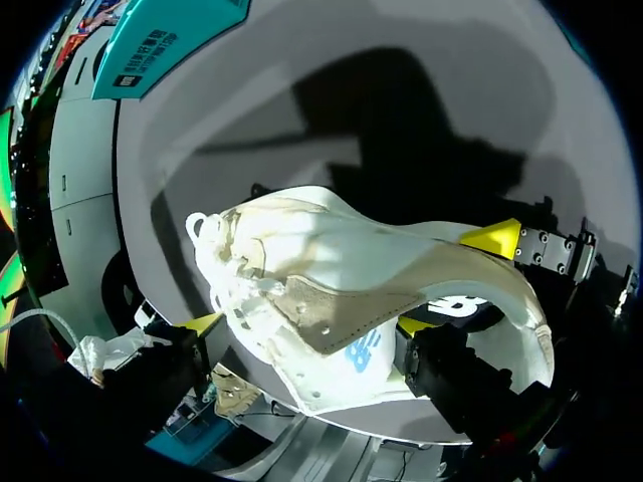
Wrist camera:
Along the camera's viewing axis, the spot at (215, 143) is 21.0 centimeters out.
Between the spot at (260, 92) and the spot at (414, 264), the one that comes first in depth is the spot at (414, 264).
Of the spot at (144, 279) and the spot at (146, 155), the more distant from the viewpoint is the spot at (144, 279).
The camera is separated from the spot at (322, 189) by 16.3 centimeters.
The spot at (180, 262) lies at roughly 32.5 centimeters from the camera.
